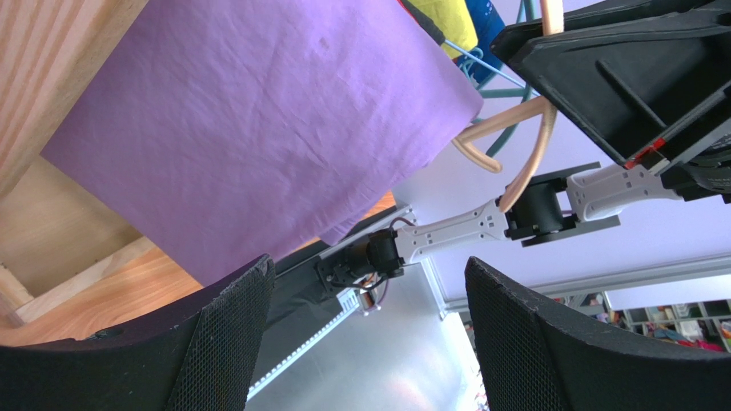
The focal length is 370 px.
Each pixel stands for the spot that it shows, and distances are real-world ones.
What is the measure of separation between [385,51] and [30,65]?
0.17 m

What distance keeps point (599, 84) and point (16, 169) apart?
0.35m

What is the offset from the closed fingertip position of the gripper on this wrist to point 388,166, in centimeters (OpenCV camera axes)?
(1.1, -4.5, 7.5)

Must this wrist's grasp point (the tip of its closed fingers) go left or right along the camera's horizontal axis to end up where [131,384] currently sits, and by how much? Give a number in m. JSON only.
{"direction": "left", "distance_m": 0.038}

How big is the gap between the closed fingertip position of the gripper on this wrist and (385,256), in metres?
0.51

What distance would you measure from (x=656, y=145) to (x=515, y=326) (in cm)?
14.5

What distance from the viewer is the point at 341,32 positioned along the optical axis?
19.7 centimetres

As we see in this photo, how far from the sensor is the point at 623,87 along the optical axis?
0.16 metres

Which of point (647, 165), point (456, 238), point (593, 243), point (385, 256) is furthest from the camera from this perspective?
point (593, 243)

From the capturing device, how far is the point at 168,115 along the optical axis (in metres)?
0.24

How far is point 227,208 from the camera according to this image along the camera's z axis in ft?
0.88

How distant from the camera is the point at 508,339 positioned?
0.325 ft

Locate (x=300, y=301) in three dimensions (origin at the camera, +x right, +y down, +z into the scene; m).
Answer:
(-0.120, 0.157, 0.632)

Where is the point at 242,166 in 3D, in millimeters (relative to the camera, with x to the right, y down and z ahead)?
(-85, -28, 246)

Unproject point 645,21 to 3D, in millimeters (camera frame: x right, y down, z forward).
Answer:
(113, -77, 150)

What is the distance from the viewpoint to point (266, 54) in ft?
0.67

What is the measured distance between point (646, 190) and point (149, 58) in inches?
17.19

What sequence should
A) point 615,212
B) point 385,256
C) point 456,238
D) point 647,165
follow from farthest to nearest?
point 385,256
point 456,238
point 615,212
point 647,165

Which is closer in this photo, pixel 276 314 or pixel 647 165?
pixel 647 165

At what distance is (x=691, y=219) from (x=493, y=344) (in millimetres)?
790

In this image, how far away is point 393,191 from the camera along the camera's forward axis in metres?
1.00

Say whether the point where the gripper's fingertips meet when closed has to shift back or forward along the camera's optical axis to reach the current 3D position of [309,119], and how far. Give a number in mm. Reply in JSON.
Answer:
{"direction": "forward", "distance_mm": 71}

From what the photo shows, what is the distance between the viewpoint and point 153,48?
21.4 centimetres

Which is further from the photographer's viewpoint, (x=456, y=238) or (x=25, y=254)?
(x=456, y=238)

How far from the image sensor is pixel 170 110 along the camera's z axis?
234 mm

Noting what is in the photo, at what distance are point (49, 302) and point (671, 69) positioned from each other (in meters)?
0.49

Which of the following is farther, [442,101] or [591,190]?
[591,190]
